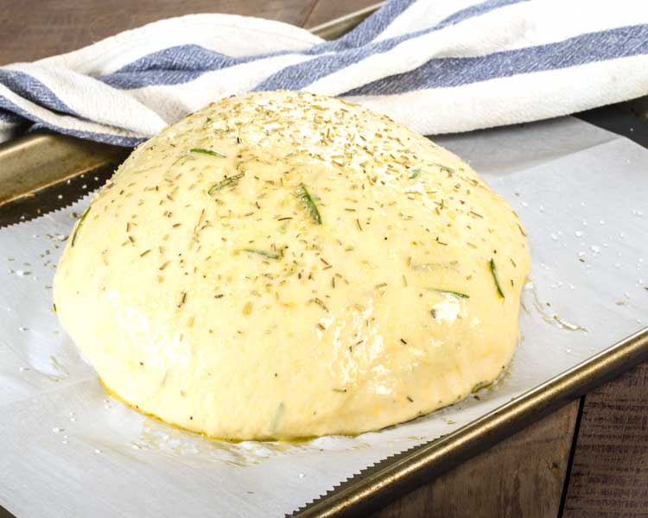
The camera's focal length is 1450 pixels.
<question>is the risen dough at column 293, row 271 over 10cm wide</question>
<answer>Yes</answer>
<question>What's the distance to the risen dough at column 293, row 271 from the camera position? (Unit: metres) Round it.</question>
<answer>0.65m</answer>
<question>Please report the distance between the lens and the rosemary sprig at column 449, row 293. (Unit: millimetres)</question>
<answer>669mm</answer>
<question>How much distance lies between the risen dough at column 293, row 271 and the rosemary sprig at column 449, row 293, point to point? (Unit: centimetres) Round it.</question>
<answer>7cm</answer>
